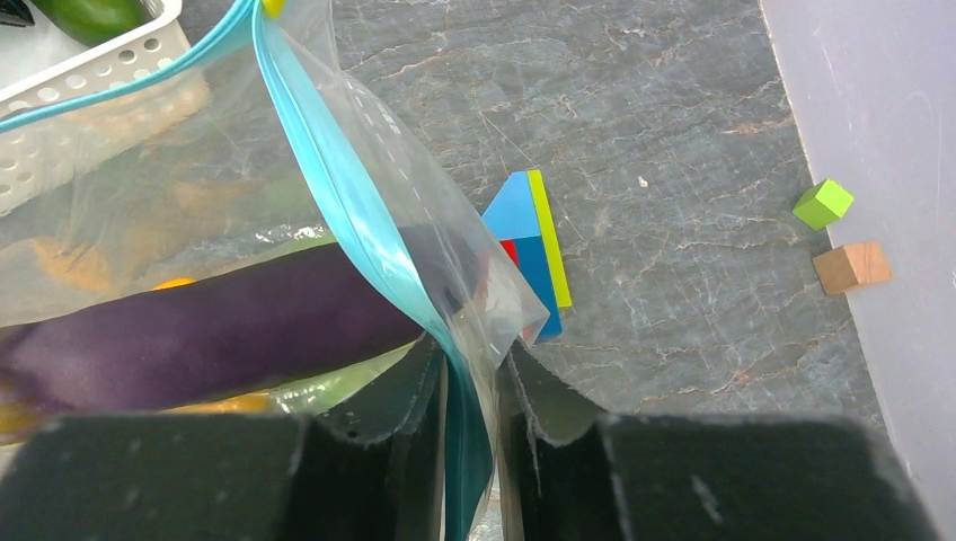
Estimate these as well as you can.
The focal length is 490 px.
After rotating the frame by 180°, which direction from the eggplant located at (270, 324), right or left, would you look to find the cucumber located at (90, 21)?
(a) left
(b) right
b
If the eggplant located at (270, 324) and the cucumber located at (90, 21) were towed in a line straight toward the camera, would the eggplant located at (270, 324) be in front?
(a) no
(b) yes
b
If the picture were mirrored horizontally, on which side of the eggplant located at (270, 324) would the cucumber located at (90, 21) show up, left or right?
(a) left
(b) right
b
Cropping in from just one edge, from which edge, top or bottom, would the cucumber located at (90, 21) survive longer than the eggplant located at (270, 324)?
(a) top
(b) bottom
b
